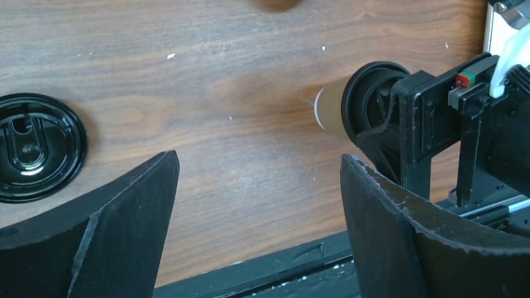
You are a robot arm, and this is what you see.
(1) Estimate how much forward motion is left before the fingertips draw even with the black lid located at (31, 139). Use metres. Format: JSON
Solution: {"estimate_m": 0.103}
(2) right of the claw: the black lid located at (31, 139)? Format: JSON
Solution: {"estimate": false}
